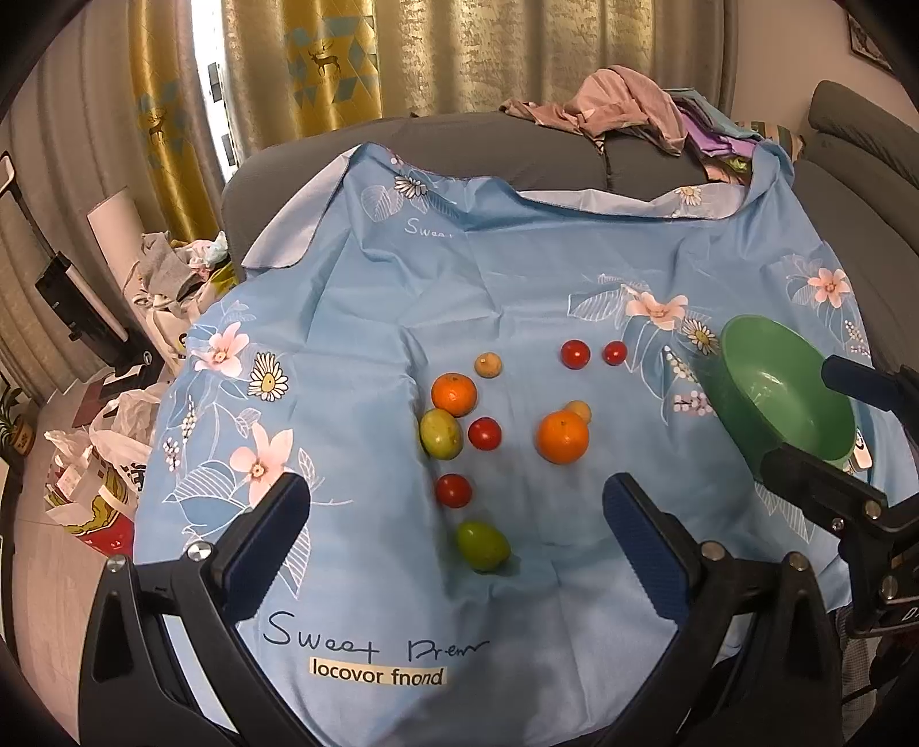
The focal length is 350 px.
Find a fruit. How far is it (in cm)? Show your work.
Location: (563, 437)
Opposite edges: (562, 409), (562, 464)
Apparent size = 464 - 409 = 55 px
Actual size ~ 4.5 cm
Distance from the camera = focal length * actual size / apparent size = 350 * 4.5 / 55 = 28.6 cm
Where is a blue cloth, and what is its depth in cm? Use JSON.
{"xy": [517, 276], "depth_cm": 46.8}
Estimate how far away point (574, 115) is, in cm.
55.4
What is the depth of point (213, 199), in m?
0.732
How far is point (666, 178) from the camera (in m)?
0.562
